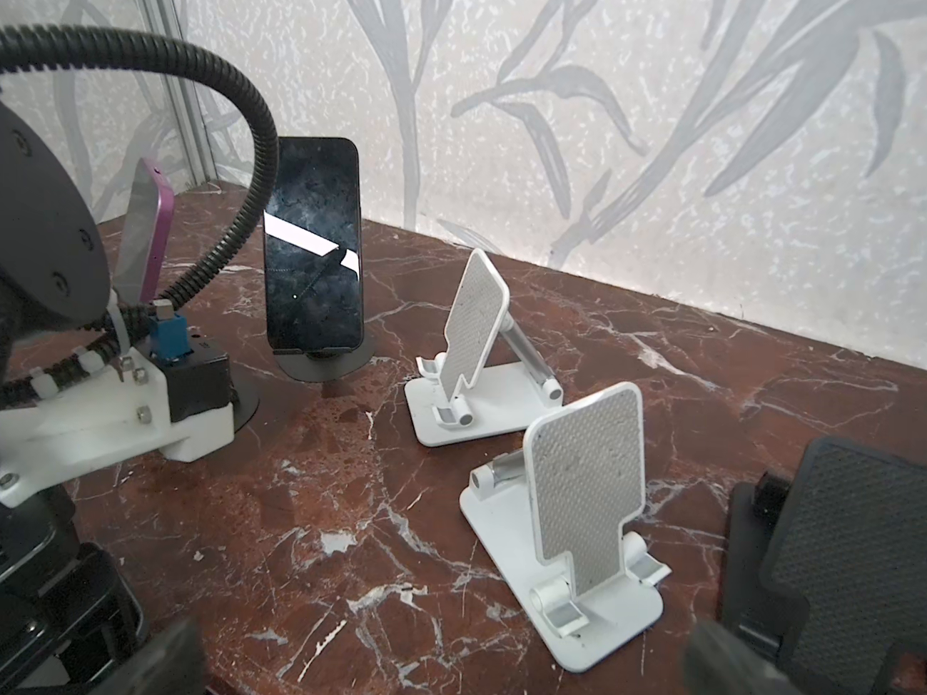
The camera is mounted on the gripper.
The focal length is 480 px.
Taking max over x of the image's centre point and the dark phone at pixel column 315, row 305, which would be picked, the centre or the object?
The centre
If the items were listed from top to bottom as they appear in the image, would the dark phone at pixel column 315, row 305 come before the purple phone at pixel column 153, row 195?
No
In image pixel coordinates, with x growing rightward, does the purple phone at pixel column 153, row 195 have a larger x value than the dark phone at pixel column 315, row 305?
No
